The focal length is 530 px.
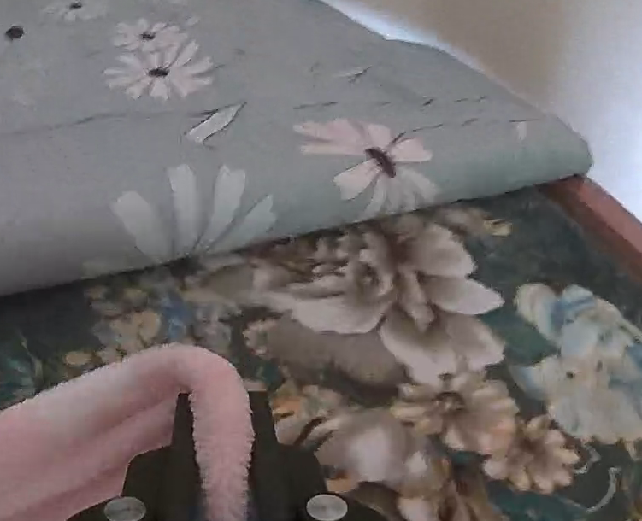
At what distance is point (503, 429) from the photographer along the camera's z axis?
0.366 metres

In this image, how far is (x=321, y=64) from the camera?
2.209 feet

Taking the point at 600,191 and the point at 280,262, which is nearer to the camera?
the point at 280,262

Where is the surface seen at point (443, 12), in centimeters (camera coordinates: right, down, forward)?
(57.2, -106.3, 206.1)

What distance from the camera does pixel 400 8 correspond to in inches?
88.84

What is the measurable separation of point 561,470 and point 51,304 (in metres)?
0.390

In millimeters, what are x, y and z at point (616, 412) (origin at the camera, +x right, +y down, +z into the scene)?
(253, 121, 374)

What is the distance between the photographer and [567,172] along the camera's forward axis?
2.170ft

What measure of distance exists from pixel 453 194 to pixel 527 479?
29.2 centimetres

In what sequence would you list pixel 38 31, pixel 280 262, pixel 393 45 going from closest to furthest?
1. pixel 280 262
2. pixel 38 31
3. pixel 393 45

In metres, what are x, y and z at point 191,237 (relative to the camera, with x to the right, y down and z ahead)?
(-0.097, -0.018, 0.388)

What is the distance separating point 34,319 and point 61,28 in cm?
58.5

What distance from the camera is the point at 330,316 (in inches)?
16.37

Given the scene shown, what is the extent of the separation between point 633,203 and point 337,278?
149.3 centimetres

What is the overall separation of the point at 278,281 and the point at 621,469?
1.052 ft

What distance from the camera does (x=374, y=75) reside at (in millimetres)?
666

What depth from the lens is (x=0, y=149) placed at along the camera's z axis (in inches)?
14.66

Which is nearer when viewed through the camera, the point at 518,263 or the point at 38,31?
the point at 518,263

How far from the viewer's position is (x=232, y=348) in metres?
0.364

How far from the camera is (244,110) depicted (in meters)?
0.505

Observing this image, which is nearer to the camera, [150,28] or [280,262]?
[280,262]

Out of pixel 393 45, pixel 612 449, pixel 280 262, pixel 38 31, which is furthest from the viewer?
pixel 393 45

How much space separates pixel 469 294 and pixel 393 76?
0.353 meters
